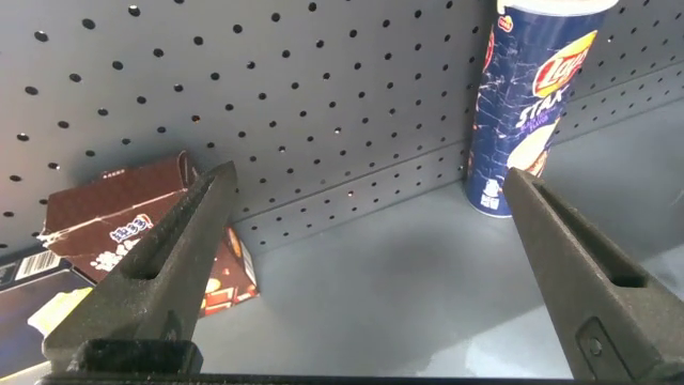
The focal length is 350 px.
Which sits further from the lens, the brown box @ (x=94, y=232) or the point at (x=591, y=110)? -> The point at (x=591, y=110)
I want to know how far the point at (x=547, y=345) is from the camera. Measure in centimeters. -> About 27 cm
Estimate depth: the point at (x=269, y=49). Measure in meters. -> About 0.22 m
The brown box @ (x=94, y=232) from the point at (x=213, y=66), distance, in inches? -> About 5 in
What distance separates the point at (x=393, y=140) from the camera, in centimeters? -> About 31 cm
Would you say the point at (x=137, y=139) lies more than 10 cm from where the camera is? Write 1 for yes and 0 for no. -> 1
